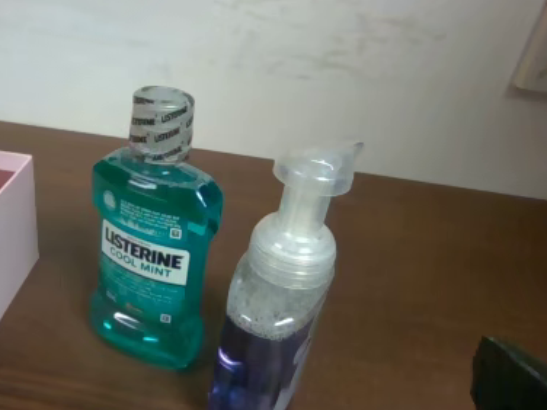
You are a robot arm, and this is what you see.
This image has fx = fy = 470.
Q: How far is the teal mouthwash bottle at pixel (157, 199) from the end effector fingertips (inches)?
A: roughly 6.1 inches
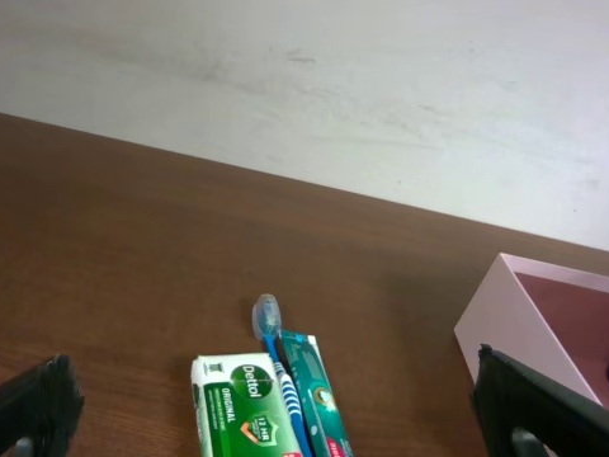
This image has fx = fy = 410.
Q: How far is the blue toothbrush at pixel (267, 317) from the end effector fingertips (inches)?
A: roughly 9.4 inches
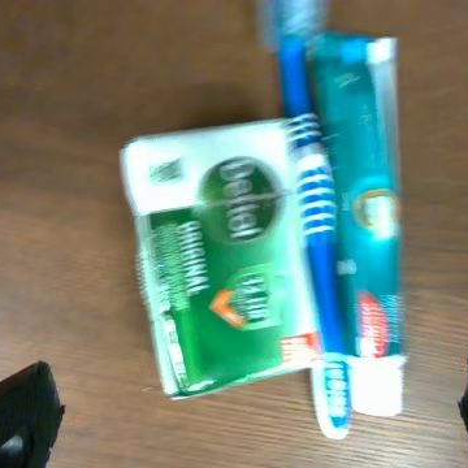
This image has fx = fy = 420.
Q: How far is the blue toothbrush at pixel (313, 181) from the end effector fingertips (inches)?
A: roughly 3.3 inches
